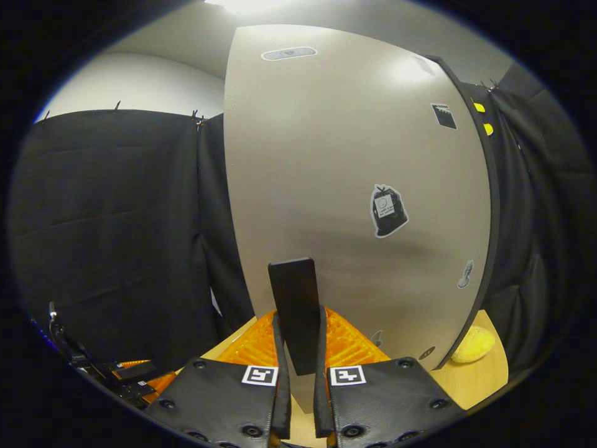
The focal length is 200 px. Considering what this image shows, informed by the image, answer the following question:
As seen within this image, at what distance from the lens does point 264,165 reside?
0.130 metres

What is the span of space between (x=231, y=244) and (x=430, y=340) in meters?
0.793

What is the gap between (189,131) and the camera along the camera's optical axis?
83.8cm

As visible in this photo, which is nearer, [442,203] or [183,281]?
[442,203]

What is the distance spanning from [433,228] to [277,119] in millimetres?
151

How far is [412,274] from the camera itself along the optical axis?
0.137 metres

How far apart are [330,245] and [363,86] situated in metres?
0.149

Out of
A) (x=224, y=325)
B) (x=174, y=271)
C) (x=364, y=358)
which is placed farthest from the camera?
(x=224, y=325)

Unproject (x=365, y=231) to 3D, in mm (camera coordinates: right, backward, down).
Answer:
(47, -134, 6)

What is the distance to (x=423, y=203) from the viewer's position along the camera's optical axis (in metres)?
0.129

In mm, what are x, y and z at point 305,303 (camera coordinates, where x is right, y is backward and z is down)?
(4, -110, 54)

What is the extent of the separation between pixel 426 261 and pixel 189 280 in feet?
2.879

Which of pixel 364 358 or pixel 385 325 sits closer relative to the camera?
pixel 364 358

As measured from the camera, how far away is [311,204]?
0.434 feet

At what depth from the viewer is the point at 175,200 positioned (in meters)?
0.756

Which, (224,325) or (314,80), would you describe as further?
(224,325)

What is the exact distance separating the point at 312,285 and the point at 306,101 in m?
0.146

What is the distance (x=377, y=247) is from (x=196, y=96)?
6.502ft

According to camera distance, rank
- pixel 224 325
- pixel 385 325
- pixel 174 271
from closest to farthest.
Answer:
pixel 385 325 → pixel 174 271 → pixel 224 325

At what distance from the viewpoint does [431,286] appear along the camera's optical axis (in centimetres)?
13.8

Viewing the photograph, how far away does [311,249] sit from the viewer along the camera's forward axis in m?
0.136

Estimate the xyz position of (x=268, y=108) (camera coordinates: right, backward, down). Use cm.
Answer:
(-2.2, -12.4, -9.8)

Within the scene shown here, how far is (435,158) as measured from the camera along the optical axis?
0.123 metres
